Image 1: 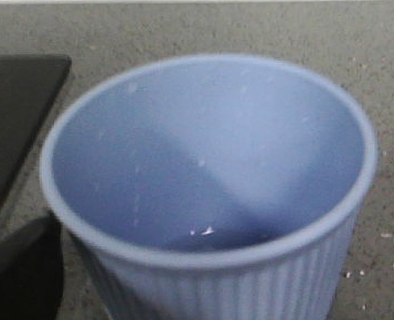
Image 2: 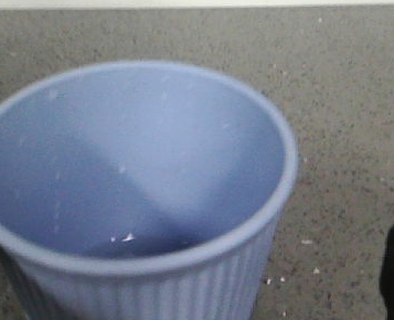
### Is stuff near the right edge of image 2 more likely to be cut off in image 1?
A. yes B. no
A.

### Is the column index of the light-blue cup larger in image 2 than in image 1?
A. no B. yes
A.

